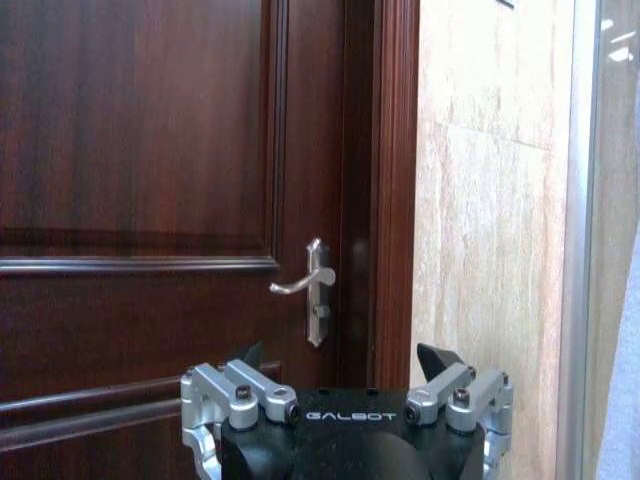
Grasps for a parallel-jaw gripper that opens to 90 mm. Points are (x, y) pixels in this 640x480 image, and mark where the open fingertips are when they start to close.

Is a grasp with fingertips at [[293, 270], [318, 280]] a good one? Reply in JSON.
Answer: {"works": false, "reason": "finger_hits_object"}

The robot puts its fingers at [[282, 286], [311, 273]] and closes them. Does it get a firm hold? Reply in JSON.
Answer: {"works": false, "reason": "too_narrow"}

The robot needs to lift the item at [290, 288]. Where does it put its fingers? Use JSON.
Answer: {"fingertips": [[294, 303], [305, 253]]}

